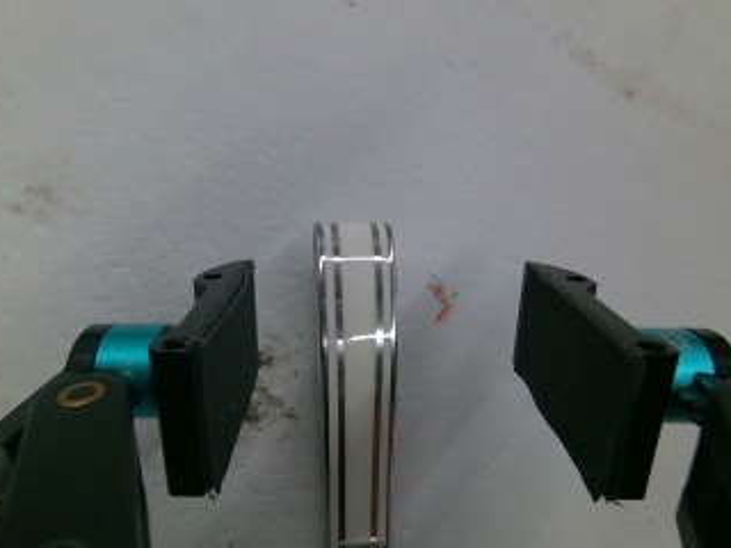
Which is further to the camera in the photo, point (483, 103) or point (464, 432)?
point (483, 103)

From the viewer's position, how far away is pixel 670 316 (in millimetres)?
142

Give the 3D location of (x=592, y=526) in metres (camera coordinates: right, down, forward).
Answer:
(0.056, 0.063, 0.125)

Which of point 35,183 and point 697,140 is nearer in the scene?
point 35,183

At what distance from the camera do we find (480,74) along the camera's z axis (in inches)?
5.94

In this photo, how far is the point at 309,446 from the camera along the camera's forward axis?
11.9cm

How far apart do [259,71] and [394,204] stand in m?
0.054

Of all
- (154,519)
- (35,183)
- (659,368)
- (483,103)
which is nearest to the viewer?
(659,368)

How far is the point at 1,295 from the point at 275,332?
0.067m

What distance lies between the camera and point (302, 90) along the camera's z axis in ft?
0.462

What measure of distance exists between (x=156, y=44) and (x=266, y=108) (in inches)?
1.44

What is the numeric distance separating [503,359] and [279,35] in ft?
0.366

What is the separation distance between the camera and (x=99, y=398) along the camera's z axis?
0.064 m

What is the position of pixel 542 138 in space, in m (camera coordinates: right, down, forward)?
(0.052, -0.040, 0.149)

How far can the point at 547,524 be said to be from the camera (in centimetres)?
12.4

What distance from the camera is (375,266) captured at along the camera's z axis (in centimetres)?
10.8

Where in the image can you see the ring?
(355, 377)

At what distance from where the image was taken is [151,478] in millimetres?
96
